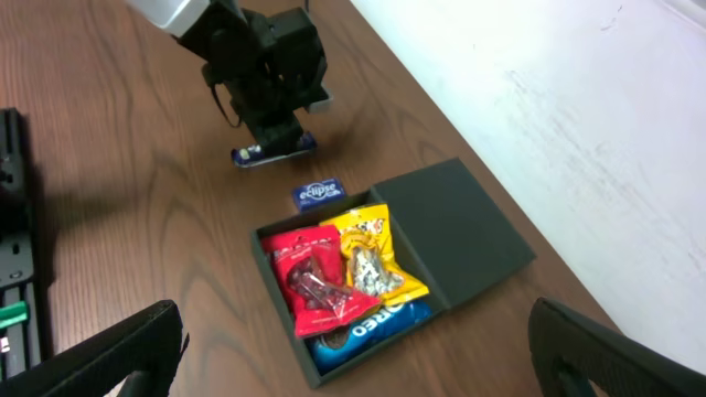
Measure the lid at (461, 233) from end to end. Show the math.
True size: about 19.9 cm
Edge pixels: (420, 169), (493, 284)
Apparent size = sqrt((493 - 420)^2 + (284 - 169)^2) = 136 px
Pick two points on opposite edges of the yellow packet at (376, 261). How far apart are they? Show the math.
True size: about 14.6 cm
Edge pixels: (354, 208), (394, 304)
Apparent size = sqrt((394 - 354)^2 + (304 - 208)^2) = 104 px
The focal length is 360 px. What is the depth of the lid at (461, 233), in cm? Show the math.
Depth = focal length * true size / apparent size = 360 * 19.9 / 136 = 52.7 cm
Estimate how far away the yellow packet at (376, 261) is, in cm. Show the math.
Depth = focal length * true size / apparent size = 360 * 14.6 / 104 = 50.5 cm
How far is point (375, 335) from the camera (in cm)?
45.4
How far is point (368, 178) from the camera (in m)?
0.644
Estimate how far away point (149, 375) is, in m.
0.085
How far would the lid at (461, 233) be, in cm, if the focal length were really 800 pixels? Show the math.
Depth = focal length * true size / apparent size = 800 * 19.9 / 136 = 117.1 cm
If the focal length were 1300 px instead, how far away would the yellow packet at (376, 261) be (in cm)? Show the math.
Depth = focal length * true size / apparent size = 1300 * 14.6 / 104 = 182.5 cm
